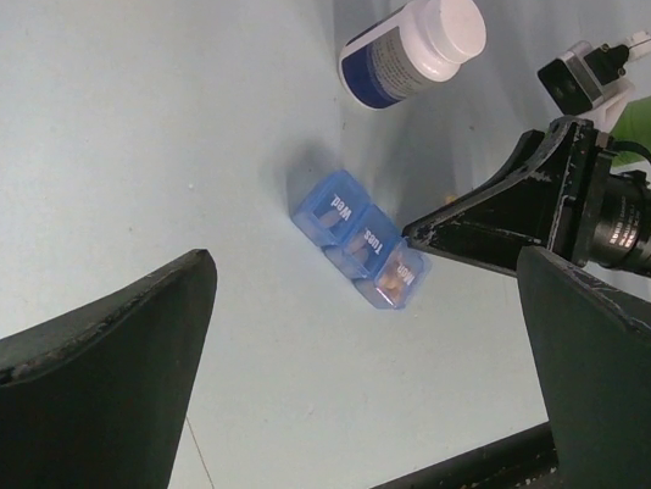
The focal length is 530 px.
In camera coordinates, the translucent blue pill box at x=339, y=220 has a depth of 297 millimeters.
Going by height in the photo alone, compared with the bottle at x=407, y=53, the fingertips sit lower.
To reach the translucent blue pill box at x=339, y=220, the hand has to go left.
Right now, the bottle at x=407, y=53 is 178 millimeters from the gripper tips.
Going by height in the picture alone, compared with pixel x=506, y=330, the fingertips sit higher.
